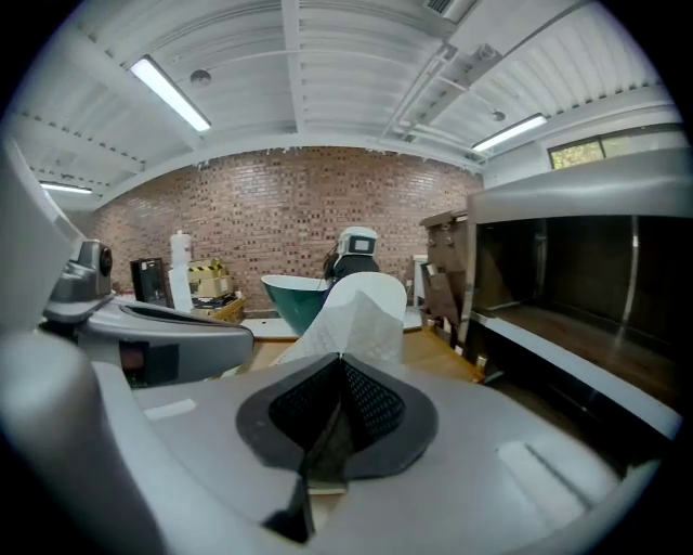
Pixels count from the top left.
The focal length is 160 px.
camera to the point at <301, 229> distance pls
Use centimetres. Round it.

212 cm

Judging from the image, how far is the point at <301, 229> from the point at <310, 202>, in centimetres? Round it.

39 cm

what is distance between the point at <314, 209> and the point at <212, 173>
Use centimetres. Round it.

167 cm

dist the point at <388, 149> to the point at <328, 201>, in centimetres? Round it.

127 cm

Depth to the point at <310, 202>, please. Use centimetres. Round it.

208 cm

